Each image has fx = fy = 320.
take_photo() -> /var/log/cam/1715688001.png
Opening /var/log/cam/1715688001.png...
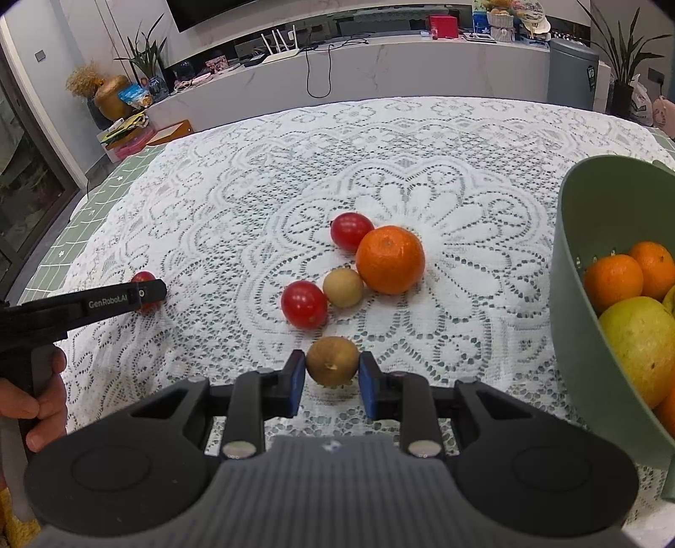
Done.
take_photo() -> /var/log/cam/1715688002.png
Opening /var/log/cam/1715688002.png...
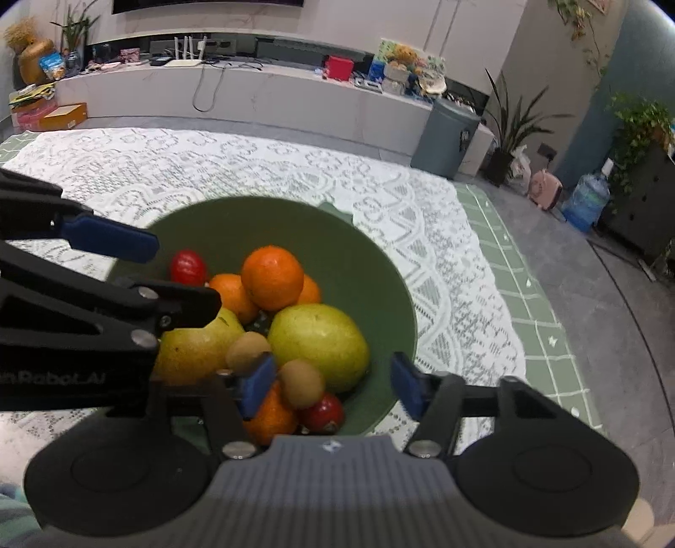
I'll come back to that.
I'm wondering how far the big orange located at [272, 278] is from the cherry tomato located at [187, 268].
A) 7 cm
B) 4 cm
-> A
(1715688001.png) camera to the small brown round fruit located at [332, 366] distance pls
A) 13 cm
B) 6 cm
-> A
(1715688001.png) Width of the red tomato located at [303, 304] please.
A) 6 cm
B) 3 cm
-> B
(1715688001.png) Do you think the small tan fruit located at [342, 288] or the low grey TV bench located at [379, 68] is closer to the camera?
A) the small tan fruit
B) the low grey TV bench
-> A
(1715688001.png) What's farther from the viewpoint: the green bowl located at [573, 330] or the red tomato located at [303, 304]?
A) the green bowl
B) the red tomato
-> B
